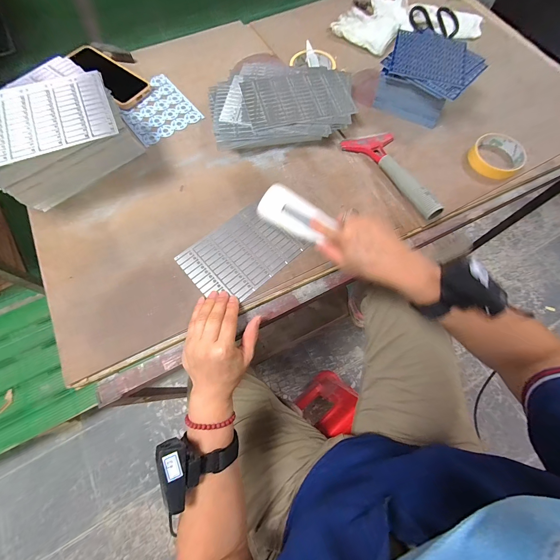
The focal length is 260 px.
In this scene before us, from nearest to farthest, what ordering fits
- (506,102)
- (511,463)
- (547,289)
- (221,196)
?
1. (511,463)
2. (221,196)
3. (506,102)
4. (547,289)

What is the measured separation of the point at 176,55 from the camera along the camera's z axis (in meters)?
0.585

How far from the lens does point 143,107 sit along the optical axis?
51.4cm

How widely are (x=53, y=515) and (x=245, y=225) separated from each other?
1282mm

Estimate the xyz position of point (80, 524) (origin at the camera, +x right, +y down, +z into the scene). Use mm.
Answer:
(-684, 840, 903)

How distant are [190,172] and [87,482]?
1.165 metres

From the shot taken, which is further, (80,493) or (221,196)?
(80,493)

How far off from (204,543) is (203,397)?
0.157 metres

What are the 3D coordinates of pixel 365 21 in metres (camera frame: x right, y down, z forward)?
(0.199, -0.599, 0.608)

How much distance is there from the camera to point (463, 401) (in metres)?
0.430

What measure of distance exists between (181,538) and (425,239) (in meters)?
0.534

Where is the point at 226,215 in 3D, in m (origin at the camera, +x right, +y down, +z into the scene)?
(-0.088, -0.105, 0.430)

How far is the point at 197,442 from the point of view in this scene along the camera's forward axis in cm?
33.1

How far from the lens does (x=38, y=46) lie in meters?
0.655

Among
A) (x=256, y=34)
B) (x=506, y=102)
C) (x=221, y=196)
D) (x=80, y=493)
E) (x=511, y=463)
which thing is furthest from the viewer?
(x=80, y=493)

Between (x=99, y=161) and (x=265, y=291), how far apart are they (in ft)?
1.166

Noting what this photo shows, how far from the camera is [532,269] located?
1.247 m

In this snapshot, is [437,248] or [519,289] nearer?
[437,248]

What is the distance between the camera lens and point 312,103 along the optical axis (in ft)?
1.555

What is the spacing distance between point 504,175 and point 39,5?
1.184 meters

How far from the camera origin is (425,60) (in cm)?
47.4

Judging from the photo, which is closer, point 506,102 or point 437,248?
point 506,102

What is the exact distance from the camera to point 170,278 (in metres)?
0.388
